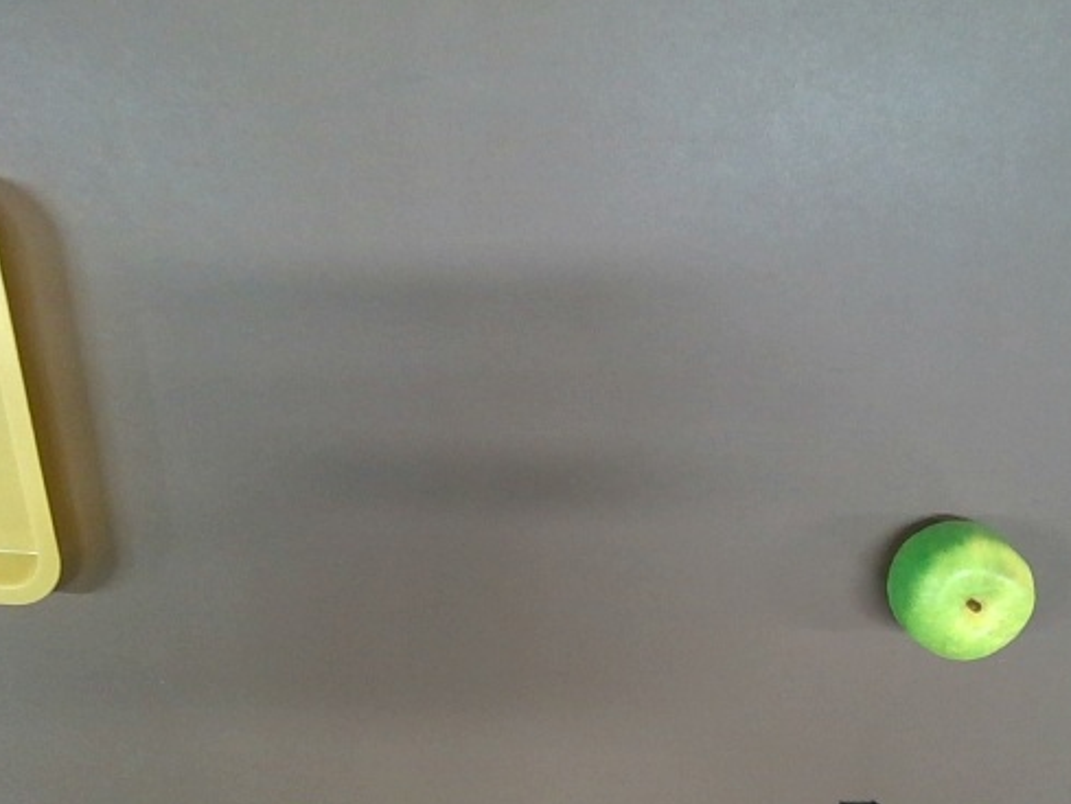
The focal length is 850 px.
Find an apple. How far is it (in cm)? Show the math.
Position in the image: (962, 590)
Edges: (909, 539), (1011, 641)
Span in the image = √((1011 − 909)² + (641 − 539)²) = 144 px
True span ≈ 8.1 cm
Distance from the camera = focal length × true span / span in the image = 850 × 8.1 / 144 = 47.8 cm
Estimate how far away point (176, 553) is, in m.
0.562
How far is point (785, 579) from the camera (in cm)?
55.0
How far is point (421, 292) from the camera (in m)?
0.495
